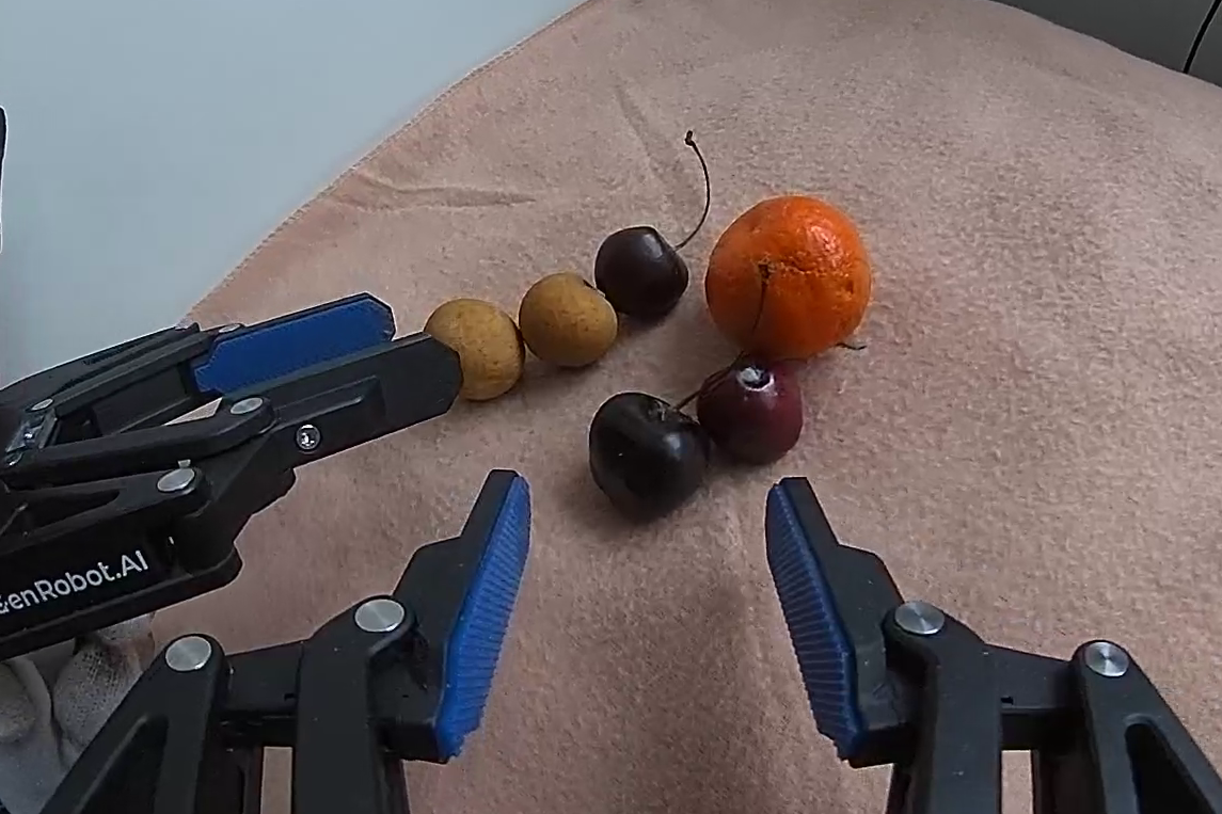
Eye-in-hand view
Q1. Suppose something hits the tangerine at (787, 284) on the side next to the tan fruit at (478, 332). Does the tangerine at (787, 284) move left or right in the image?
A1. right

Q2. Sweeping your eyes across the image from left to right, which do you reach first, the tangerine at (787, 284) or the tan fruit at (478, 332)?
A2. the tan fruit

